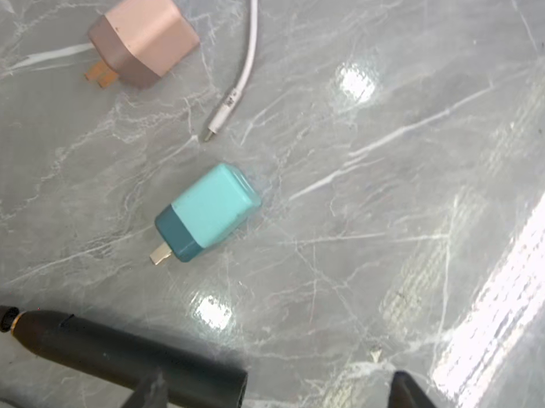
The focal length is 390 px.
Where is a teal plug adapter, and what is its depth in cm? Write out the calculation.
Pixel: (216, 204)
Edge pixels: (179, 195), (217, 242)
Apparent size = √((217 - 179)² + (242 - 195)²) = 60 px
Physical size ≈ 2.8 cm
Distance from the camera = focal length × physical size / apparent size = 390 × 2.8 / 60 = 18.2 cm
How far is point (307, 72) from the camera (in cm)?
22.5
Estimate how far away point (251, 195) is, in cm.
19.6
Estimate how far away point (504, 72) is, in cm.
21.1
